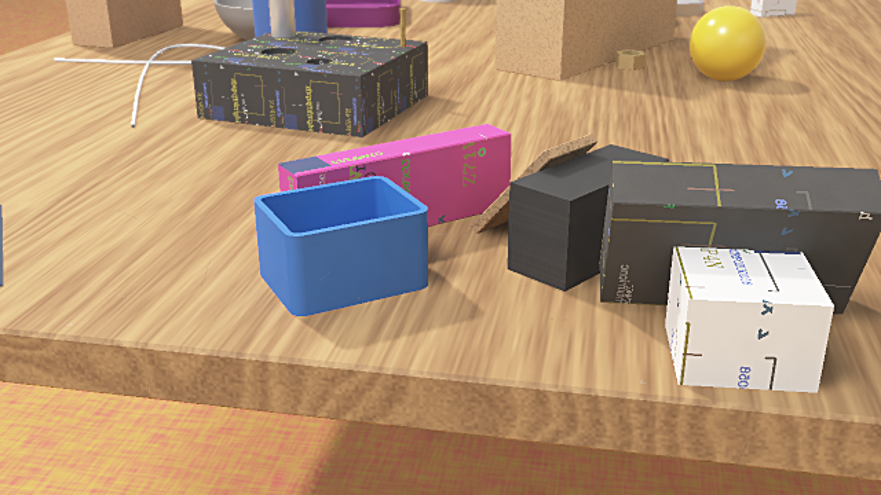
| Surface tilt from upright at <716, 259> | 90 deg |
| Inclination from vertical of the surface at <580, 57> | 0 deg |
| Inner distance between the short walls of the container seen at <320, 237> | 66 mm |
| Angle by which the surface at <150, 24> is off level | 90 deg |
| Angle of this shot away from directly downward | 66 deg |
